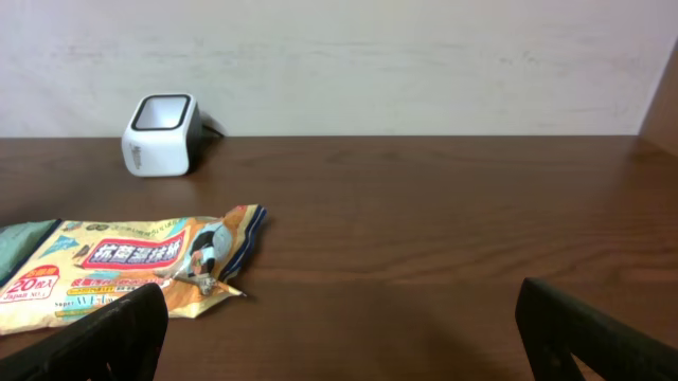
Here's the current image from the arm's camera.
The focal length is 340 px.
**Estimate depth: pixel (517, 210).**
417mm

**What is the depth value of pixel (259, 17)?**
523mm

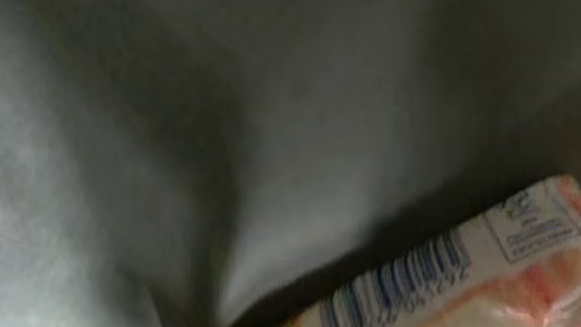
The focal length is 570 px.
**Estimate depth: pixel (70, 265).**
90mm

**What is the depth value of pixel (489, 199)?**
88mm

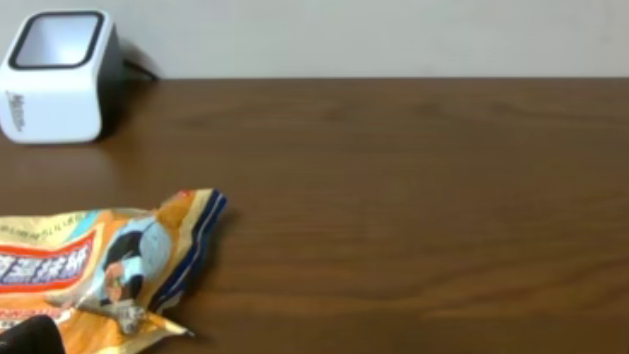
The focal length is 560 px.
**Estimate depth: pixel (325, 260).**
362mm

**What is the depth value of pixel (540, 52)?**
597mm

